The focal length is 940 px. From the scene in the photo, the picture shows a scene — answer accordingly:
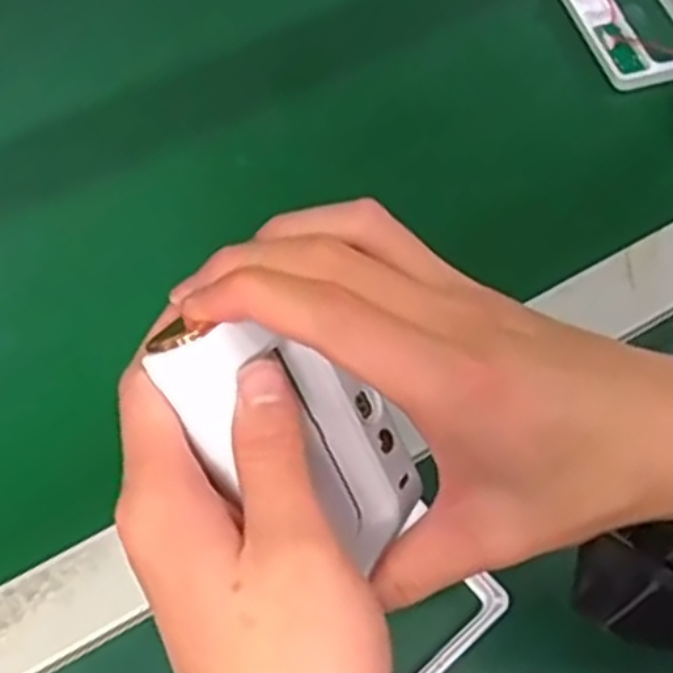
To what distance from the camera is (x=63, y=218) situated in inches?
22.98

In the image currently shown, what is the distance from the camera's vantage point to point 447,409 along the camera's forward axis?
0.254 meters

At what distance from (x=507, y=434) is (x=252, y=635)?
0.281ft

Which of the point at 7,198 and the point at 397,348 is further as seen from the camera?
the point at 7,198

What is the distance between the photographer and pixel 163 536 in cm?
23.6

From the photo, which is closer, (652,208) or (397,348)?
(397,348)

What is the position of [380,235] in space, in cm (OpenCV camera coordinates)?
(1.3, -3.0, 27.6)

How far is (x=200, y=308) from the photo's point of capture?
0.840ft

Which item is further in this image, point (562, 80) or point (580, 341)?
point (562, 80)

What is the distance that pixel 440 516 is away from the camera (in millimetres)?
278

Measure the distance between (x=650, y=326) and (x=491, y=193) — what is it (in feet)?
0.475

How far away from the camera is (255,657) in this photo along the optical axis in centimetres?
22.5

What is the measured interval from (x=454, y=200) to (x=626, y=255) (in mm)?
136

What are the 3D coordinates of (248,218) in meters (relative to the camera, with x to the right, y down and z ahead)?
(-0.058, -0.078, 0.617)

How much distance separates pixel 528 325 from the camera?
0.277 metres

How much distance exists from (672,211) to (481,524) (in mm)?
320

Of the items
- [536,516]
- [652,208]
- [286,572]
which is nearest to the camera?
[286,572]

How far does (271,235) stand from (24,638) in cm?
22.3

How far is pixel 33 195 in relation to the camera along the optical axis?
0.586m

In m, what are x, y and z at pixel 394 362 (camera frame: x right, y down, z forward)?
(0.015, 0.007, 0.252)

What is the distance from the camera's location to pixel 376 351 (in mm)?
251

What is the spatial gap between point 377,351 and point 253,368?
1.35 inches

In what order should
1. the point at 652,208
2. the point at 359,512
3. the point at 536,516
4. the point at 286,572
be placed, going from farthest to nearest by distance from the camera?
the point at 652,208 → the point at 359,512 → the point at 536,516 → the point at 286,572
